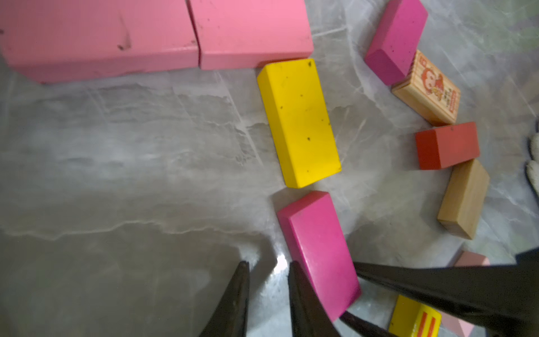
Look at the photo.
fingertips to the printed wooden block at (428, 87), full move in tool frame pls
12.0 centimetres right, then 7.3 centimetres up, then 8.9 centimetres forward

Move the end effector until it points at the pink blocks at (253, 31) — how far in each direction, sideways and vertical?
0.7 centimetres left, then 10.1 centimetres up

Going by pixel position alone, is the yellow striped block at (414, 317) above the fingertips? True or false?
False

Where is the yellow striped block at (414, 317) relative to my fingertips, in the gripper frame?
9.9 centimetres right, then 5.5 centimetres down, then 0.8 centimetres forward

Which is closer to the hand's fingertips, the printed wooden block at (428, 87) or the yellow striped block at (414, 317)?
The yellow striped block

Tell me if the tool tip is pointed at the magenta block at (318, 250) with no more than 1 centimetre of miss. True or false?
False

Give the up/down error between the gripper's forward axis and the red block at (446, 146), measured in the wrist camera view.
3.5 centimetres up

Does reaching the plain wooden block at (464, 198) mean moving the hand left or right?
Right

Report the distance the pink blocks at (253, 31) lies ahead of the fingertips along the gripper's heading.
~4.6 centimetres

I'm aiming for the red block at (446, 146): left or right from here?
Right

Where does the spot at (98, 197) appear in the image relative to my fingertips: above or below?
Above

